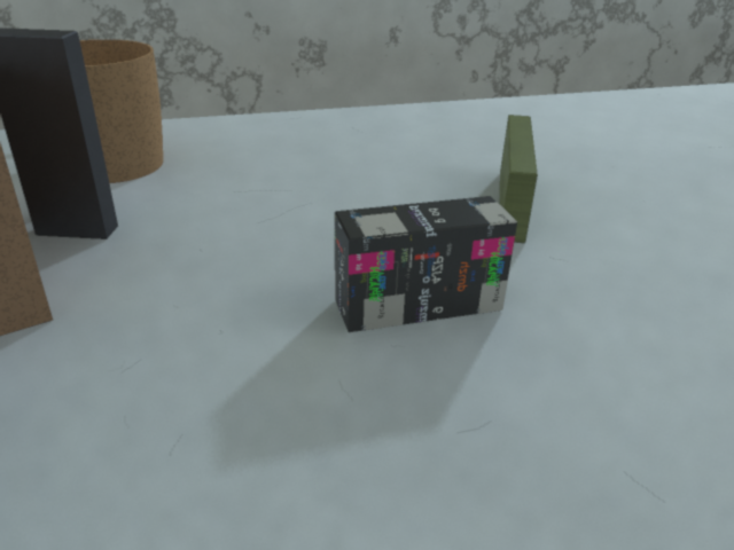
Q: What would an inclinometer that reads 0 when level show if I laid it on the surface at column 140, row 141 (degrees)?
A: 85
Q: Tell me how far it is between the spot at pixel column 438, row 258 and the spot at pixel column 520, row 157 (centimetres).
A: 11.5
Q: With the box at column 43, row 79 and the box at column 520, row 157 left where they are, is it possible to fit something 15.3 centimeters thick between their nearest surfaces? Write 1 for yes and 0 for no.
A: 1
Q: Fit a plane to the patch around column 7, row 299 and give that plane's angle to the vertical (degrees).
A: 0
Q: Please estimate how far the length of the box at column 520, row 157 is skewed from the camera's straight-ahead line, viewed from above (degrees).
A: 10
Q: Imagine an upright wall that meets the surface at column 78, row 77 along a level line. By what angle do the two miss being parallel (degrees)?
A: 0
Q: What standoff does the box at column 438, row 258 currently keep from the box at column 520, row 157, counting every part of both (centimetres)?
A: 4.7
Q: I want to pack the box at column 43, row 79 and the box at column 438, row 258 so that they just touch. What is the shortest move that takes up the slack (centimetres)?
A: 14.2
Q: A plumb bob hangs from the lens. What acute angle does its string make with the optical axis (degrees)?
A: 58
